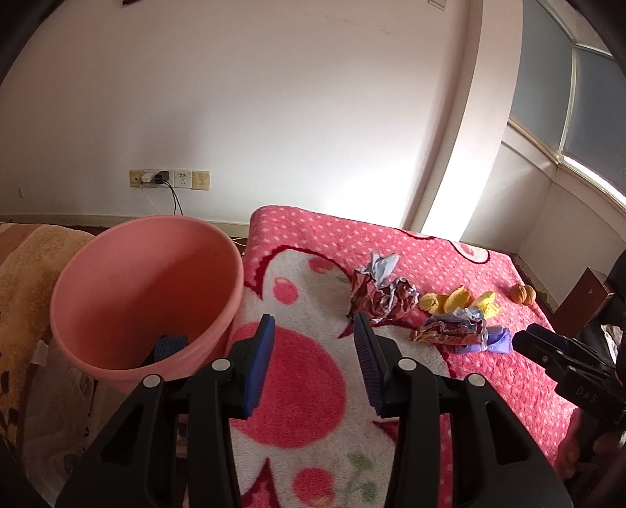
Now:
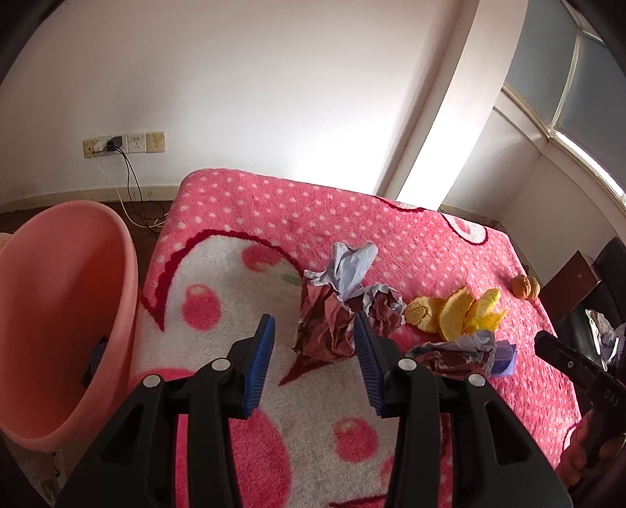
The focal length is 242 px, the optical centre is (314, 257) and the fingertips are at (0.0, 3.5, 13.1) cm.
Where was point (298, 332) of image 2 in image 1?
[351, 303]
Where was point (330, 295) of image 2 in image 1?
[370, 281]
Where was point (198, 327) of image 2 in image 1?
[283, 301]
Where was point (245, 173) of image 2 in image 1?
[303, 210]
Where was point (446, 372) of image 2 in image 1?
[448, 334]
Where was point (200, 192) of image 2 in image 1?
[273, 221]
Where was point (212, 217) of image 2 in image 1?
[285, 238]
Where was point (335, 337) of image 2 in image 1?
[374, 305]
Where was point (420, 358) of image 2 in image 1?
[429, 326]
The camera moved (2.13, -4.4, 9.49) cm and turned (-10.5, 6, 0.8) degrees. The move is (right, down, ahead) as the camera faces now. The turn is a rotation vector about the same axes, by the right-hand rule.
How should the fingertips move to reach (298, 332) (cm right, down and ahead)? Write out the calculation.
Match in image 1: (351, 303)
Lens distortion: small
Corrected for the turn = (351, 303) rotated by (10.5, -6, -0.8) degrees = (325, 258)
Shift in y = 258 - 332 = -74 px
Pixels from centre = 258 - 257 = 1 px
Depth = (focal length * move down - pixels from centre * move ahead) / shift = (242 * (-4.4) - 1 * 9.49) / (-74) = (-1064.8 - 9.49) / (-74) = -1074.29 / (-74) = 14.5 cm
Right of the camera ≈ -1.0 cm
Down from the camera ≈ 4.7 cm
From the fingertips = (right, down, depth) - fingertips = (-1.0, 4.7, 14.5) - (0.0, 3.5, 13.1) = (-1.0, 1.2, 1.4) cm
Would closing now pinch that exact spot? maybe
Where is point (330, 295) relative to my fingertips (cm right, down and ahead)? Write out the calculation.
Match in image 1: (370, 281)
Lens distortion: small
Corrected for the turn = (370, 281) rotated by (10.5, -6, -0.8) degrees = (344, 236)
Shift in y = 236 - 295 = -59 px
Pixels from centre = 236 - 257 = -21 px
Depth = (focal length * move down - pixels from centre * move ahead) / shift = (242 * (-4.4) - (-21) * 9.49) / (-59) = (-1064.8 - (-199.29)) / (-59) = -865.51 / (-59) = 14.7 cm
Right of the camera = (x - centre x) * depth / focal length = (330 - 314) * 14.7 / 242 = 1.0 cm
Down from the camera = (y - centre y) * depth / focal length = (295 - 257) * 14.7 / 242 = 2.3 cm
From the fingertips = (right, down, depth) - fingertips = (1.0, 2.3, 14.7) - (0.0, 3.5, 13.1) = (1.0, -1.2, 1.6) cm
Would closing now pinch that exact spot? no
